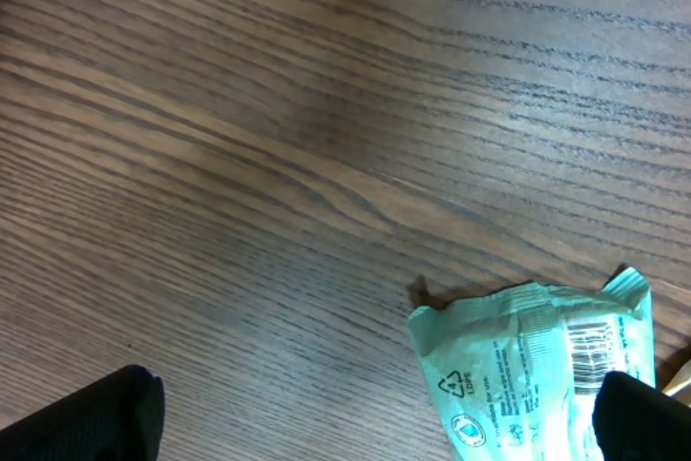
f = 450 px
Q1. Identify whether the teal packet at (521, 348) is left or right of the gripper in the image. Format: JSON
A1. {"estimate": "right"}

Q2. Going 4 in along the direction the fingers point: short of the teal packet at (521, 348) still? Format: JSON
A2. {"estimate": false}

